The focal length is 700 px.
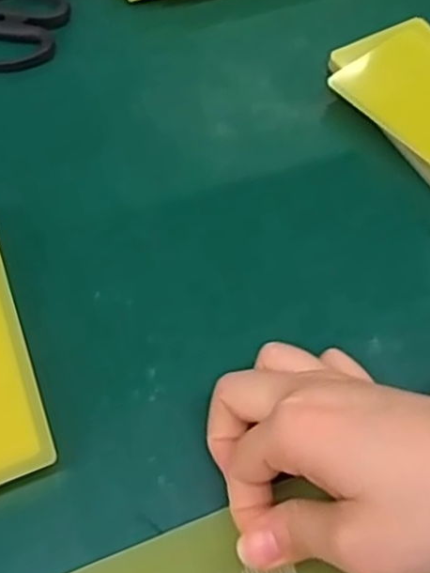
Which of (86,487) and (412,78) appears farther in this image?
(412,78)

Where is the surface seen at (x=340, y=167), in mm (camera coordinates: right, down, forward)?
(69, -66, 382)

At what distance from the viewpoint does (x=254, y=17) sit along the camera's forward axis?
42.7 centimetres

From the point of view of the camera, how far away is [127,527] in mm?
294

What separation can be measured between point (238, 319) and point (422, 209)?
0.117m

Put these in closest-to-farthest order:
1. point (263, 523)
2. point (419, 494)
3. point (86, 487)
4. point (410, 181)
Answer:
point (419, 494), point (263, 523), point (86, 487), point (410, 181)

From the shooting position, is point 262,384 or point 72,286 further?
point 72,286

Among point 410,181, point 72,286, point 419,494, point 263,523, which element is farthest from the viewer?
point 410,181

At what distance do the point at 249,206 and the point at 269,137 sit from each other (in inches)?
1.94

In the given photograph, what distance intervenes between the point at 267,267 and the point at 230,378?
74mm

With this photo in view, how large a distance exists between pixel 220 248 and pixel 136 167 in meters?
0.066

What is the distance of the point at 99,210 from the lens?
359 millimetres

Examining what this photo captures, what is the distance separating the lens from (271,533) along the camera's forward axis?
0.266 m

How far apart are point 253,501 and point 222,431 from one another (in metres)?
0.030

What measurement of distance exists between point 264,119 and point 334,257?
3.75 inches

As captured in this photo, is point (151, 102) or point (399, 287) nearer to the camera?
point (399, 287)

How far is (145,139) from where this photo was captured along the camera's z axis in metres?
0.381

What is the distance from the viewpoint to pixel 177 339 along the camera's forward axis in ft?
1.082

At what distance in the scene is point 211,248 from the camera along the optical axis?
353 mm

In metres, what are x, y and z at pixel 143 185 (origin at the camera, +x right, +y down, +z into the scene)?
(-0.038, -0.054, 0.367)

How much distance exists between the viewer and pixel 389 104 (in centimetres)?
37.5

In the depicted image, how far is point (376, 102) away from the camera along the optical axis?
1.245ft

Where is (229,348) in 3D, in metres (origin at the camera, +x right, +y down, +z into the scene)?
(0.006, 0.027, 0.330)
